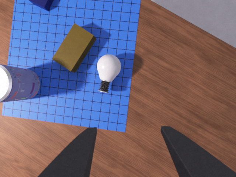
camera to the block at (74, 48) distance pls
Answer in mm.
400 millimetres
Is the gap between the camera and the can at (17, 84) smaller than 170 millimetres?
No
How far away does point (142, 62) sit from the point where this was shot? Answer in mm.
420 millimetres
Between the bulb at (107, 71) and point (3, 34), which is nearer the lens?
The bulb at (107, 71)
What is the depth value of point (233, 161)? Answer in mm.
404 millimetres
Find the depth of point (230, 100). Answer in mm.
405 millimetres
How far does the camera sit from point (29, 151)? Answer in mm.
442 millimetres
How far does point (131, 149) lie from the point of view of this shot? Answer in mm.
422 millimetres
